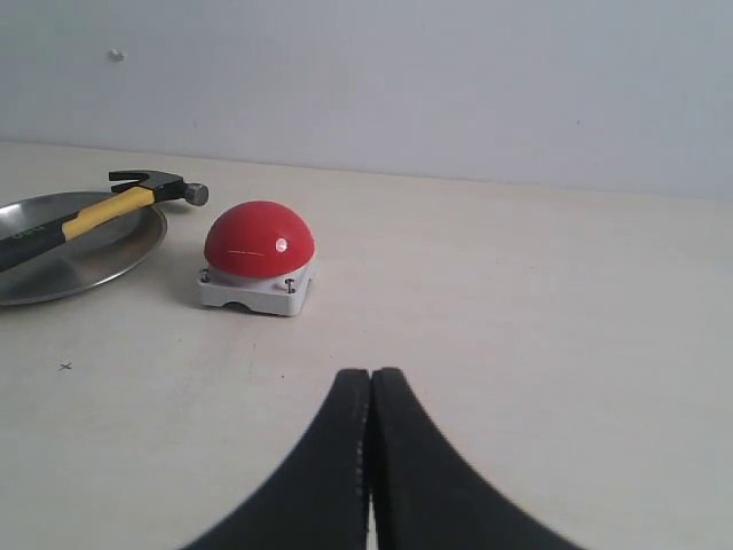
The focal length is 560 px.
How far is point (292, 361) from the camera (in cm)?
41.8
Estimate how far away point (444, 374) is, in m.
0.409
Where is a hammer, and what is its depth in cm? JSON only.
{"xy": [146, 188], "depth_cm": 57.5}
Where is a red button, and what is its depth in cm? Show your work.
Location: (260, 240)
Opposite edges: (206, 239), (313, 239)
Apparent size = 313 - 206 = 107 px
True size: about 8.7 cm
Depth = focal length * true size / apparent size = 560 * 8.7 / 107 = 45.5 cm
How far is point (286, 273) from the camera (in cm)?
45.9
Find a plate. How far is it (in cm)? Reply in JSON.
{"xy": [105, 252], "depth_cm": 54.3}
